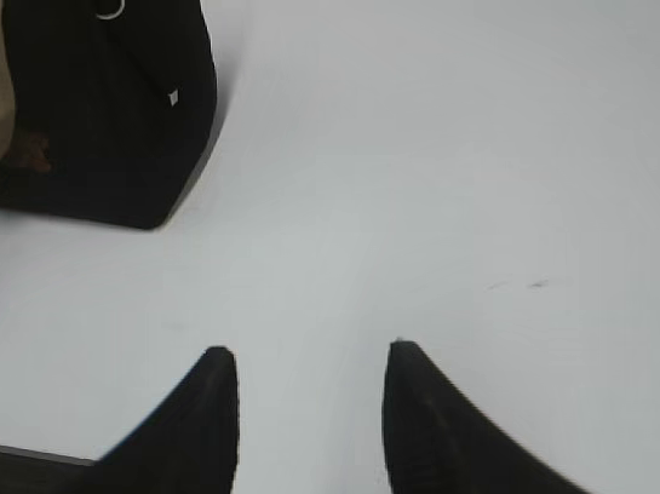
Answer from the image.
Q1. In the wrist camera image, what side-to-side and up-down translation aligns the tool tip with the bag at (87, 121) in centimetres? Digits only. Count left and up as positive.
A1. [12.7, 0.7]

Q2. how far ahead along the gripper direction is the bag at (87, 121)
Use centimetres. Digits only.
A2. 25.8

